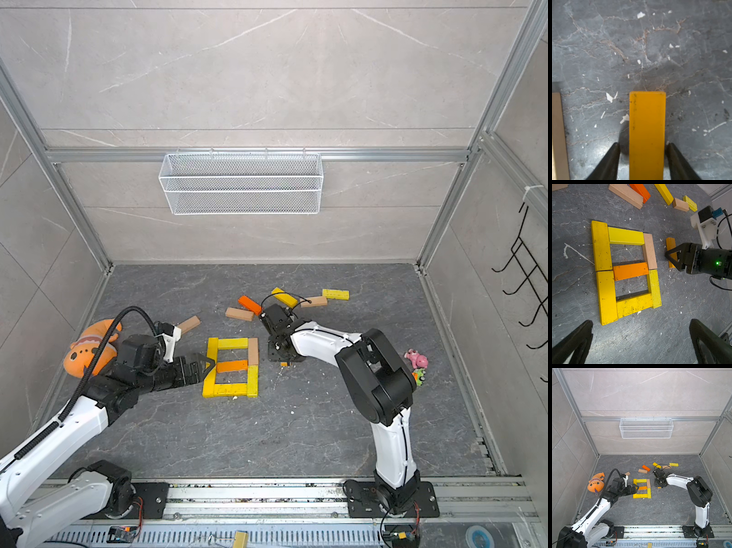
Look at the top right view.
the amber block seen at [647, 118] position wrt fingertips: Right: 0cm, then up: 3cm, then forward: 0cm
